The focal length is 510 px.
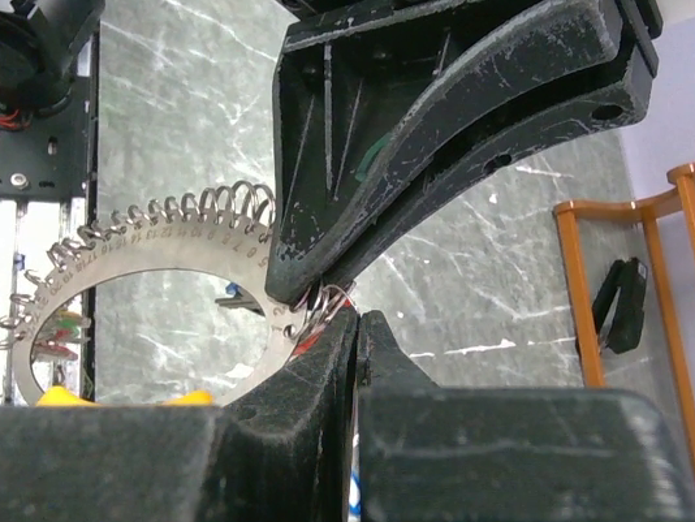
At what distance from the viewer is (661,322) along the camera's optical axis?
0.69 meters

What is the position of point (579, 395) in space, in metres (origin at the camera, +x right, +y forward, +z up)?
(0.016, 0.034, -0.009)

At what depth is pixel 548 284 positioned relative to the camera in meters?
0.63

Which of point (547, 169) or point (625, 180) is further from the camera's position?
point (625, 180)

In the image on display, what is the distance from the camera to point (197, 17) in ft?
1.72

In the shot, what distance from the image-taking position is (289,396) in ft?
0.28

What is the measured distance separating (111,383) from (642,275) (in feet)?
2.01

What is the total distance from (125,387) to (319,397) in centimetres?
39.0

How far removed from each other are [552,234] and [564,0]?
0.60 meters

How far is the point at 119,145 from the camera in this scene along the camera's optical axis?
46.6 centimetres

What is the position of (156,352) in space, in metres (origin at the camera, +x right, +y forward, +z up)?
(-0.159, 0.438, -0.076)

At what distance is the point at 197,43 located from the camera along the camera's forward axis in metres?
0.52

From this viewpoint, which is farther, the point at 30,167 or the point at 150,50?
the point at 150,50

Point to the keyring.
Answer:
(150, 254)

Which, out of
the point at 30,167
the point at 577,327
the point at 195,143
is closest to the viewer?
the point at 30,167

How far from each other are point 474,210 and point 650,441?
59.8cm

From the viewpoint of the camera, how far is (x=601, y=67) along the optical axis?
11.7 centimetres

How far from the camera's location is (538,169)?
67.0 centimetres
